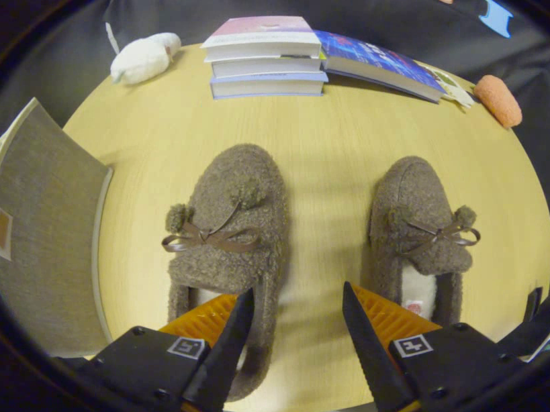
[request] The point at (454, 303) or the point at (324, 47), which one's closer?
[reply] point at (454, 303)
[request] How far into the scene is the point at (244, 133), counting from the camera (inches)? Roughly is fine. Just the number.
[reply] 10
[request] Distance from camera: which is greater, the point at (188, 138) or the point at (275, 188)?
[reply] point at (188, 138)
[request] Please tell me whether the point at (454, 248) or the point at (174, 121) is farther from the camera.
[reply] point at (174, 121)
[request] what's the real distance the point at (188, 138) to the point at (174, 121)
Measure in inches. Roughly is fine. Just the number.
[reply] 2
